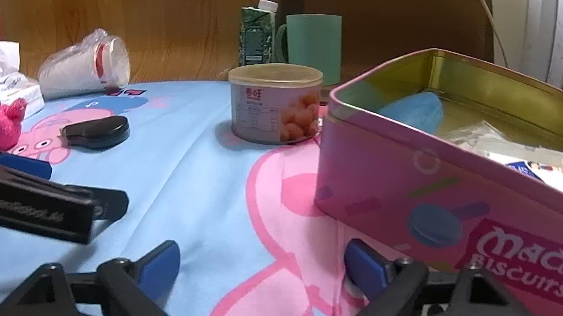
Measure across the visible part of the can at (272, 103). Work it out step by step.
Physical size ≈ 7.6 cm
Endpoints: (231, 103), (319, 103)
Apparent size = 319 - 231 = 88 px
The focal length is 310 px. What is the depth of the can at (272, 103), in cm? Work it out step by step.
Depth = focal length × physical size / apparent size = 310 × 7.6 / 88 = 26.8 cm
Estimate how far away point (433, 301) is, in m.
0.08
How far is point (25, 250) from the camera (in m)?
0.15
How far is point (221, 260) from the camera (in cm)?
15.5
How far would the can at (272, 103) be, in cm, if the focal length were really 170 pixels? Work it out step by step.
Depth = focal length × physical size / apparent size = 170 × 7.6 / 88 = 14.7 cm
